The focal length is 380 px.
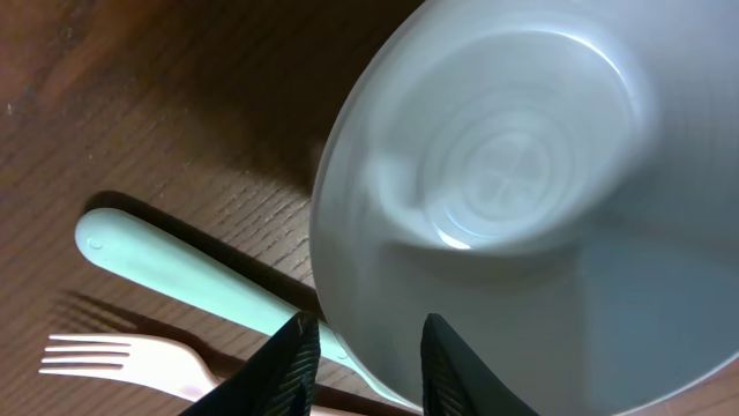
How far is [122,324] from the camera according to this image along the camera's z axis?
140 mm

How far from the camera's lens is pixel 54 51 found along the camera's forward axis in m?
0.103

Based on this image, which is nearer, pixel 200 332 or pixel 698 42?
pixel 698 42

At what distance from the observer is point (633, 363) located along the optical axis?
101 mm

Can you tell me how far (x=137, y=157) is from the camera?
0.380 ft

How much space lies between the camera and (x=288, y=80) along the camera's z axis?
110 millimetres

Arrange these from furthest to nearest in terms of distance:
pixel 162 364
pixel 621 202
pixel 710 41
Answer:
pixel 162 364 > pixel 621 202 > pixel 710 41

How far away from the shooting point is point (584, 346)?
11.1 centimetres

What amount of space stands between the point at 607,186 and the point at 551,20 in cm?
5.5

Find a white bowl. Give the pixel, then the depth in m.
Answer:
(521, 173), 0.118 m

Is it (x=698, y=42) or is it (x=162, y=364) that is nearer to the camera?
(x=698, y=42)

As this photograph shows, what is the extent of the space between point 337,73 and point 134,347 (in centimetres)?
12.3

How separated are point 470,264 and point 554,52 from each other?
7.0 centimetres

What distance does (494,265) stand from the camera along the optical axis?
0.425 feet

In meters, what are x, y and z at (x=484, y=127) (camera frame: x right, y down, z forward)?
(0.035, -0.024, 0.112)

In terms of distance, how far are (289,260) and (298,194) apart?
25mm

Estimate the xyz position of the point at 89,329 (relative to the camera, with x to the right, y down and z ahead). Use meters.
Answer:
(-0.104, 0.047, 0.140)

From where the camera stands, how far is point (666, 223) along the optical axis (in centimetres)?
10.9
